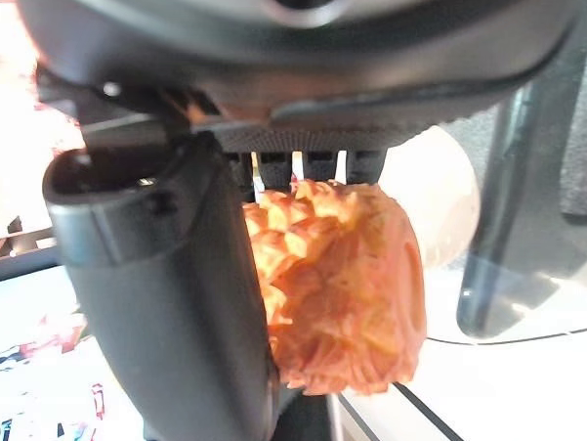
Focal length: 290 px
depth reading for the spot at 332,50 (millimetres): 42
less depth (the spot at 306,286 vs the spot at 83,232): spot at 83,232
the spot at 347,381 or the spot at 229,191 in front: spot at 229,191
the spot at 146,77 camera depth (millimetres): 46
